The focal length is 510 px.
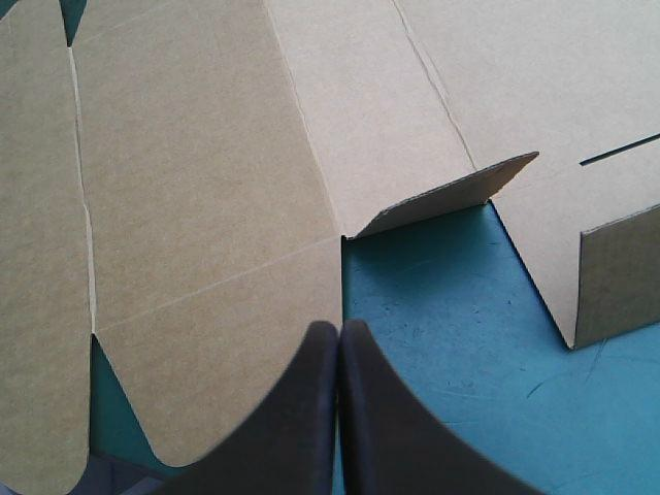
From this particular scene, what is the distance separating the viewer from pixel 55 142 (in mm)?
414

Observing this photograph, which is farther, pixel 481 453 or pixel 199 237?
pixel 199 237

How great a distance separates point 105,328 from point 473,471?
0.324 metres

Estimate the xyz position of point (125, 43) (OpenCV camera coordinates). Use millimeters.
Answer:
(-177, -156, 446)

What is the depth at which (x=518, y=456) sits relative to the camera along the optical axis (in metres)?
0.270

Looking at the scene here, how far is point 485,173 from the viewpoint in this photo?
0.830 ft

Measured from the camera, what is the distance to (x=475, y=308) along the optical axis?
305mm

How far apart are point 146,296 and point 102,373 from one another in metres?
0.055

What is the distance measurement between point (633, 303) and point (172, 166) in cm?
31.2

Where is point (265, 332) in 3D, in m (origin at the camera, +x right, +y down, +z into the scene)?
(-0.040, 0.069, 0.321)

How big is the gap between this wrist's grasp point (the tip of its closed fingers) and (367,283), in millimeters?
202

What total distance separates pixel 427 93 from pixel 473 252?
0.417ft

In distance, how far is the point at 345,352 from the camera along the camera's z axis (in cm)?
10.1

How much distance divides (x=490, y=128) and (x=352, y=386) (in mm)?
300

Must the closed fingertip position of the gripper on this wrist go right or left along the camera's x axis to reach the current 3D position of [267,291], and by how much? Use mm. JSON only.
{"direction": "left", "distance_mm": 41}

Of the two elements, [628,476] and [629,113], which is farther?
[629,113]

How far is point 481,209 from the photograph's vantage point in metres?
0.330

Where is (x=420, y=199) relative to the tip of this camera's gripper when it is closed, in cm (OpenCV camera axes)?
(4.6, -4.4, 13.9)

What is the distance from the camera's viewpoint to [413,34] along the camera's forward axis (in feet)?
1.308

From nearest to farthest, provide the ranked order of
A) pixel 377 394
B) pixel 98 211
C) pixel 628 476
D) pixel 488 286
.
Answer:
pixel 377 394 → pixel 628 476 → pixel 488 286 → pixel 98 211

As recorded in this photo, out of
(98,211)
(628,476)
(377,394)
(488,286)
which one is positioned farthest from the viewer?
(98,211)

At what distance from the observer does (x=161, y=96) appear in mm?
415

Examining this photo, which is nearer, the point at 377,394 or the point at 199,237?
the point at 377,394

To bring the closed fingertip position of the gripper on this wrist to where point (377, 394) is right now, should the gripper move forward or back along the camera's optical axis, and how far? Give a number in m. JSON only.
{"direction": "back", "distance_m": 0.037}

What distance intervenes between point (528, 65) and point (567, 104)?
0.042 meters

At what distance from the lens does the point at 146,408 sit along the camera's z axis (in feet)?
1.027

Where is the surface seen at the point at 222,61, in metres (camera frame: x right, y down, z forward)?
(-0.088, -0.133, 0.420)
